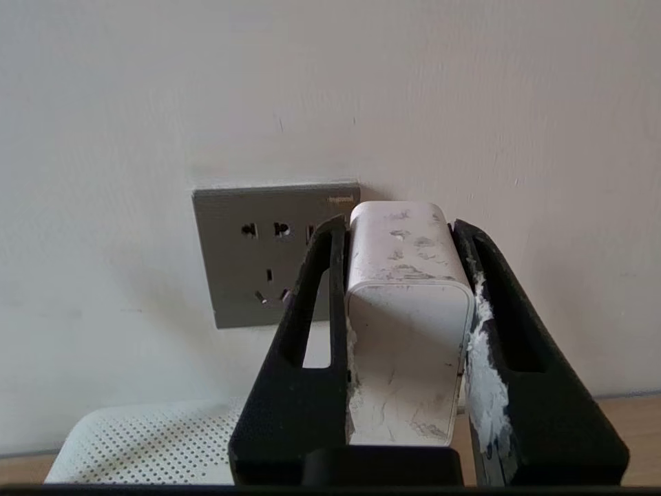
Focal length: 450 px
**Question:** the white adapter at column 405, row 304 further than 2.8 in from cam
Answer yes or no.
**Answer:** yes

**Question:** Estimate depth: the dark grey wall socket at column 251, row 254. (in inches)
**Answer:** 9.8 in

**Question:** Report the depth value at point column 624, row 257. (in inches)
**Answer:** 10.7 in

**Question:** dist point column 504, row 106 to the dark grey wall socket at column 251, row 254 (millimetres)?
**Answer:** 154 mm

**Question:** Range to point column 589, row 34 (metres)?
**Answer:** 0.213 m

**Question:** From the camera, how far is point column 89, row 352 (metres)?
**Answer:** 0.283 m

